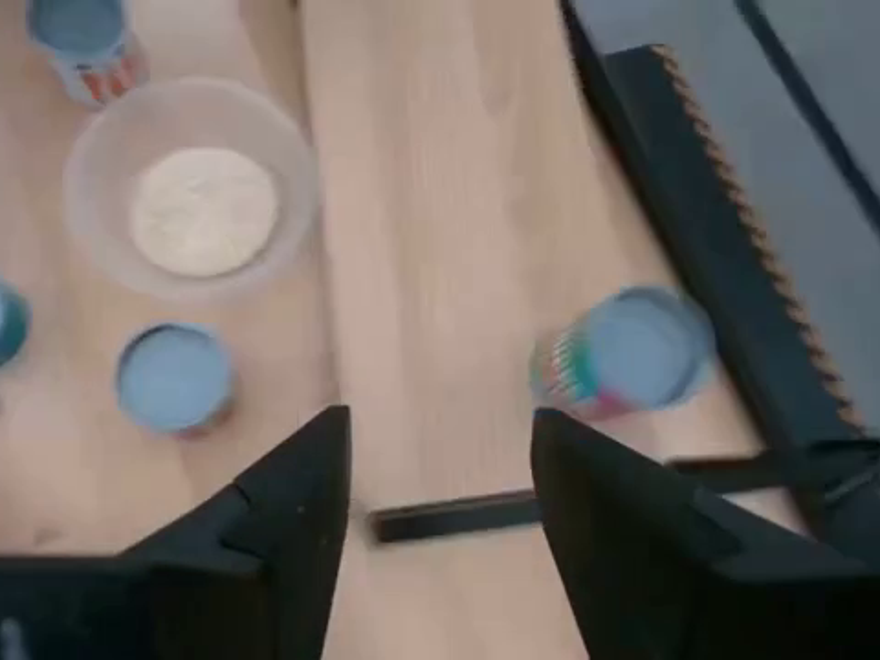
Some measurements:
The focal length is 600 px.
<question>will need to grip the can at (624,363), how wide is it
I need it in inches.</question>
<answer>about 2.3 in</answer>
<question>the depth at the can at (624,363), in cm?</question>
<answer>about 29.9 cm</answer>
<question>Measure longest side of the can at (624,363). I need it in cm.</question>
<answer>about 10.2 cm</answer>
